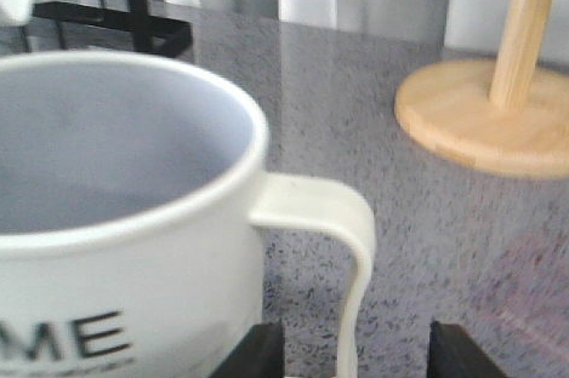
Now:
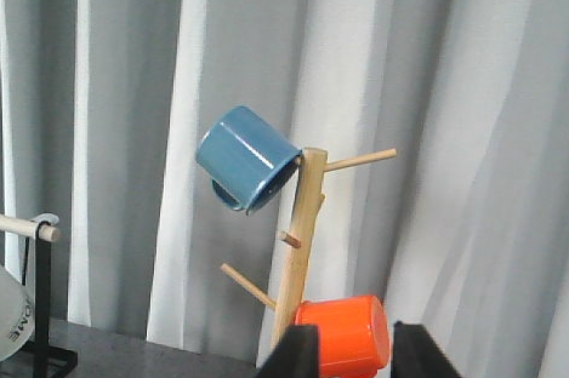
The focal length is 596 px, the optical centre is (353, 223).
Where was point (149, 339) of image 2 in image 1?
[285, 19]
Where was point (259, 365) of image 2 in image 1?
[449, 42]
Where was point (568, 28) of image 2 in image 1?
out of view
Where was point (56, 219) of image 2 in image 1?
out of view
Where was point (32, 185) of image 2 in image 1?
out of view
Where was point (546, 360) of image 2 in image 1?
out of view
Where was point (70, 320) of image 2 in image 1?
[172, 1]
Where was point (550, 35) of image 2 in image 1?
out of view
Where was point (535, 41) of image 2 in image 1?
out of view
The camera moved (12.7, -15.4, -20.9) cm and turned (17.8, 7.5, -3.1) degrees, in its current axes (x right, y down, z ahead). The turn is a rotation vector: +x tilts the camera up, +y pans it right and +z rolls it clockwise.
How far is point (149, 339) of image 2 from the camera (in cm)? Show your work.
In image 1: (285, 19)
Lens distortion: small
With the camera's turn undone = (285, 19) rotated by (-17.8, -7.5, 3.1) degrees = (216, 204)
Disparity in y = 204 − 339 = -135 px
Pixels from centre = 204 − 223 = -19 px
Depth = (focal length × move down − pixels from centre × move ahead) ÷ disparity = (596 × (-15.4) − (-19) × (-20.9)) ÷ (-135) = (-9178.4 − 397.1) ÷ (-135) = -9575.5 ÷ (-135) = 70.9 cm
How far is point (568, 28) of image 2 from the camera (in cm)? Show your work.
In image 1: out of view, so can't triangulate
Depth by eye ≈ 55.0 cm
